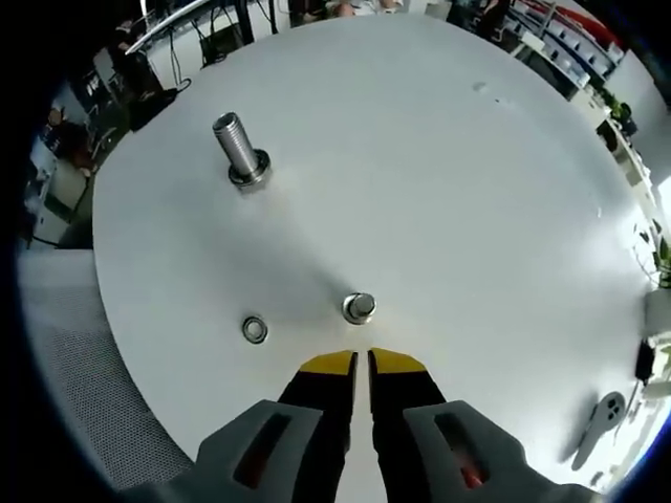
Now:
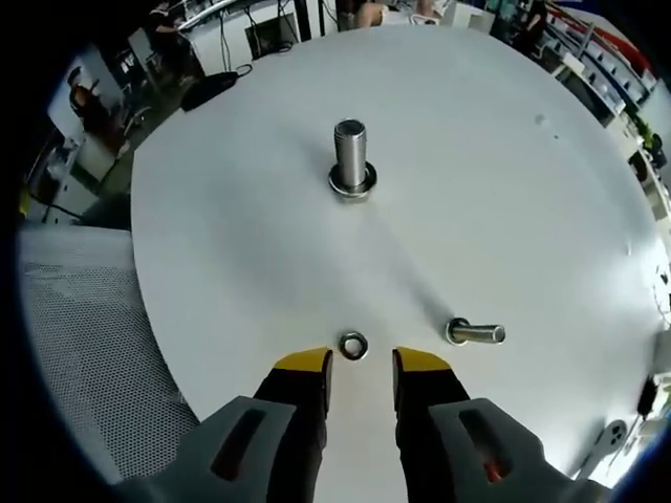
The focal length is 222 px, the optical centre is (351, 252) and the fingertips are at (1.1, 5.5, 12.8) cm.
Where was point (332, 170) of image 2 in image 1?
[231, 163]
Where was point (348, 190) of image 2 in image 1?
[244, 178]
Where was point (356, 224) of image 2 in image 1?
[257, 210]
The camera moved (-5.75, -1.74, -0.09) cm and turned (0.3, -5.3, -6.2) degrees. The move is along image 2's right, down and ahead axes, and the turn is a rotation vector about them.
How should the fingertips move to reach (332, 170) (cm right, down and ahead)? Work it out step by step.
Match in image 1: (231, 163)
Lens distortion: too large to triangulate
Depth: about 15.8 cm
Right of the camera: about -1.4 cm
Down from the camera: about -6.2 cm
From the fingertips = (right, down, depth) - fingertips = (-1.4, -6.2, 15.8) - (1.1, 5.5, 12.8) = (-2.5, -11.7, 3.0) cm
Between the fingers? no
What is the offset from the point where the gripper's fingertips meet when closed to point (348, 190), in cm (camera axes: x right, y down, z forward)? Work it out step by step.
Match in image 1: (244, 178)
Lens distortion: too large to triangulate
Depth: about 15.6 cm
Right of the camera = (x - centre x) * depth / focal length = (348 - 351) * 15.6 / 222 = -0.2 cm
Down from the camera = (y - centre y) * depth / focal length = (190 - 252) * 15.6 / 222 = -4.4 cm
From the fingertips = (right, down, depth) - fingertips = (-0.2, -4.4, 15.6) - (1.1, 5.5, 12.8) = (-1.3, -9.9, 2.8) cm
Between the fingers? no
